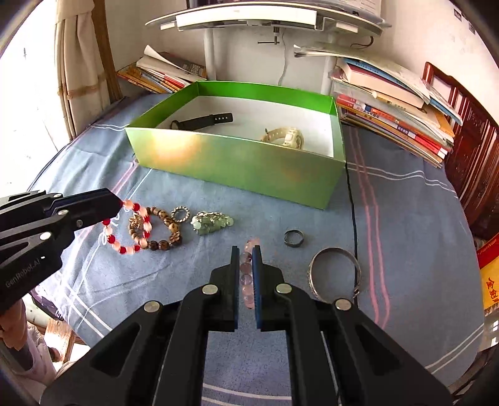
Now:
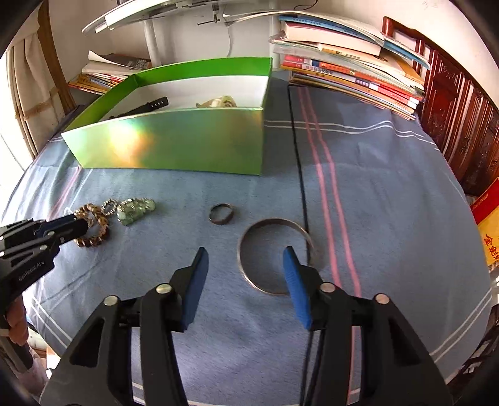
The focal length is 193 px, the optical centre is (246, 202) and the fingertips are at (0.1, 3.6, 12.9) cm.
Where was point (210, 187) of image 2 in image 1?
[282, 213]
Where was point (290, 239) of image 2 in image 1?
[345, 265]
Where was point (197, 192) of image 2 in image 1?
[271, 216]
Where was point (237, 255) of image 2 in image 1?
[308, 275]
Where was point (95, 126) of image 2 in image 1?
[165, 132]
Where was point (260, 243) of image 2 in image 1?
[324, 266]
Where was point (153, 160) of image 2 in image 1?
[223, 177]
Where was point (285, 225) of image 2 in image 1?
[342, 254]
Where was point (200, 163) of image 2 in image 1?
[270, 189]
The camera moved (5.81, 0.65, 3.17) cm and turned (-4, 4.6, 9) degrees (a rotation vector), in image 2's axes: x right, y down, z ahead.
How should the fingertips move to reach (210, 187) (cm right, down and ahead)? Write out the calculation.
Match in image 1: (282, 213)
Lens distortion: small
Corrected for the turn = (282, 213) rotated by (4, -4.6, -9) degrees = (266, 195)
Disparity in x = 266 - 210 = 56 px
Pixels from centre = 266 - 246 = 20 px
Depth = (focal length · move right - pixels from centre · move ahead) / disparity = (193 · 5.81 - 20 · 3.17) / 56 = (1121.33 - 63.4) / 56 = 1057.93 / 56 = 18.9 cm
Right of the camera = (x - centre x) · depth / focal length = (210 - 246) · 18.9 / 193 = -3.5 cm
Down from the camera = (y - centre y) · depth / focal length = (187 - 202) · 18.9 / 193 = -1.5 cm
Offset = (right, down, depth) - fingertips = (-3.5, -1.5, 18.9) - (0.1, 3.6, 12.9) = (-3.6, -5.1, 6.0) cm
Is that point where the fingertips would close? no
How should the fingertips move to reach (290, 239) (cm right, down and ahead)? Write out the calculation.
Match in image 1: (345, 265)
Lens distortion: too large to triangulate
Estimated depth ≈ 14.8 cm
Right of the camera = (x - centre x) · depth / focal length = (290 - 246) · 14.8 / 193 = 3.4 cm
Down from the camera = (y - centre y) · depth / focal length = (239 - 202) · 14.8 / 193 = 2.8 cm
Offset = (right, down, depth) - fingertips = (3.4, 2.8, 14.8) - (0.1, 3.6, 12.9) = (3.3, -0.8, 1.9) cm
Is that point where the fingertips would close? no
